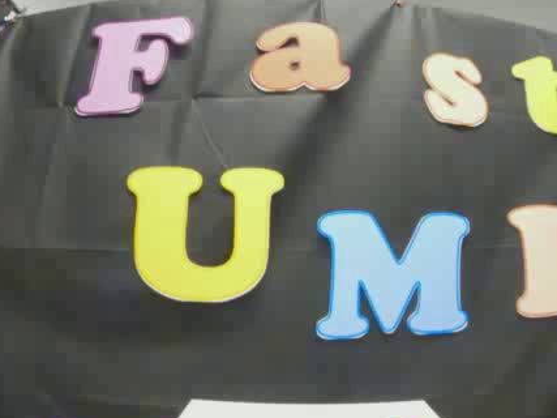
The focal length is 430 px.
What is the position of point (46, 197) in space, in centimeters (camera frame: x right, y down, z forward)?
(-54.1, -4.0, 86.9)

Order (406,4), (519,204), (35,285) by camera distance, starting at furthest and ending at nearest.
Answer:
(406,4) > (519,204) > (35,285)

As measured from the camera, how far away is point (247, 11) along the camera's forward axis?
1.12 metres

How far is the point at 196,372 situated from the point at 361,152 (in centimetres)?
68.8

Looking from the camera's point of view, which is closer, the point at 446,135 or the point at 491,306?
the point at 491,306

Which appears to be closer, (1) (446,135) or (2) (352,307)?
(2) (352,307)

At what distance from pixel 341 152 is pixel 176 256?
0.47 m

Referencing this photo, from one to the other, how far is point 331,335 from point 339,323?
34 mm

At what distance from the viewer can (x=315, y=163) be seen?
972 millimetres

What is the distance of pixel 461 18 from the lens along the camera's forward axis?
1.15m

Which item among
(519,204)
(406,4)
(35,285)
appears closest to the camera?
(35,285)

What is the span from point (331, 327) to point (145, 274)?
425 millimetres

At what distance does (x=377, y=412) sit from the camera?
2.077 ft

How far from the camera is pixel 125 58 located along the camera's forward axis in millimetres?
1024

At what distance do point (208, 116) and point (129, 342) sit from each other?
0.62 metres

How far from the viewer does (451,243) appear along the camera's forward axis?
3.034 feet

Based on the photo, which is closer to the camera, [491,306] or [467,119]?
[491,306]

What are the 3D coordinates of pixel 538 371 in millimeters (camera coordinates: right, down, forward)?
(649, 443, 816)

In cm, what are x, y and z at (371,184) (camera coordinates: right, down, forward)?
(21.7, -6.7, 96.3)

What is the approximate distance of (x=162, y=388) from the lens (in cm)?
79.1

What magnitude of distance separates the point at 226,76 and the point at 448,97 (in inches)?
23.49

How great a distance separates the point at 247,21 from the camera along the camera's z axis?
43.55 inches

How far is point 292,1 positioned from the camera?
1144mm
